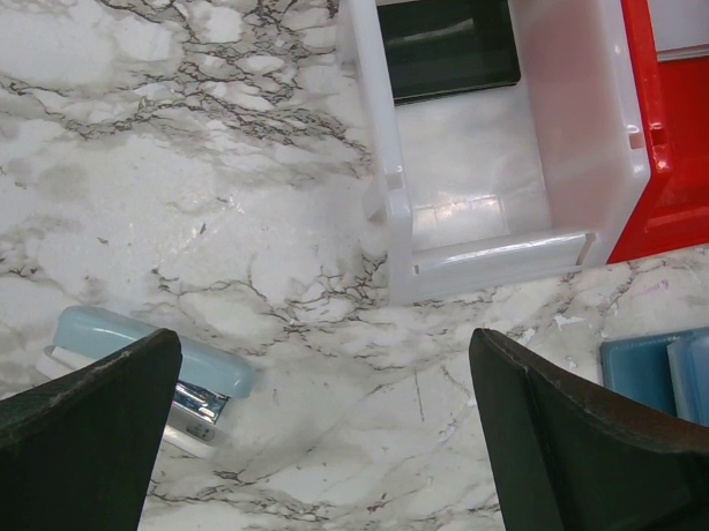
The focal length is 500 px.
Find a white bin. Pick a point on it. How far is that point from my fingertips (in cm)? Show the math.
Where the fingertips would meet: at (327, 340), depth ≈ 14.9 cm
White bin: at (510, 178), depth ≈ 29.5 cm
Forward = object depth - fingertip depth = 29.5 - 14.9 = 14.6 cm
Right of the fingertips ≈ 10.1 cm
Down from the fingertips ≈ -7.7 cm
Total distance = √(forward² + right² + down²) = √(14.6² + 10.1² + (-7.7)²) = 19.4 cm
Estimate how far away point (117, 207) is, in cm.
27.9
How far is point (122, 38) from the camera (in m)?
0.28
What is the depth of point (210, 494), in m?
0.28
